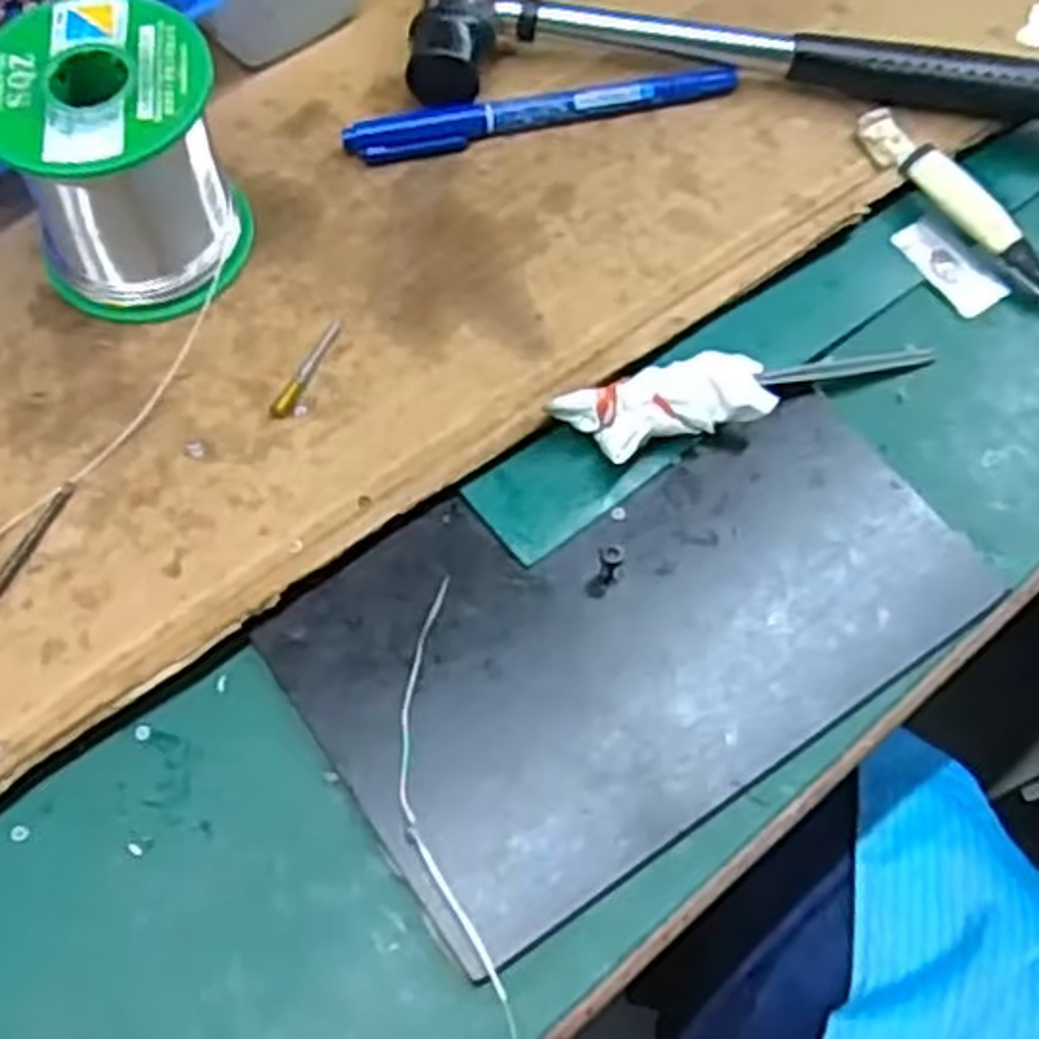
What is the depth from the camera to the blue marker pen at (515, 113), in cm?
40.9
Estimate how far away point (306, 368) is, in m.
0.362
